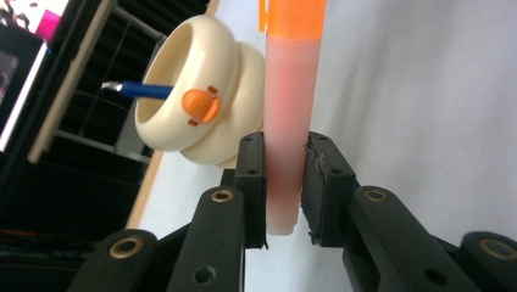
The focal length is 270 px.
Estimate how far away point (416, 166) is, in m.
0.140
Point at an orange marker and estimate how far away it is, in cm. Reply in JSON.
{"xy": [293, 17], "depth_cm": 7.2}
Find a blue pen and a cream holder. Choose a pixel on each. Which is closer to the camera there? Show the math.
Blue pen: pixel (132, 89), depth ≈ 19.9 cm
Cream holder: pixel (196, 124), depth ≈ 16.1 cm
Depths: 16.1 < 19.9
Closer: cream holder
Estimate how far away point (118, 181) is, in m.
1.531
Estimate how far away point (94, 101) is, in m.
1.499
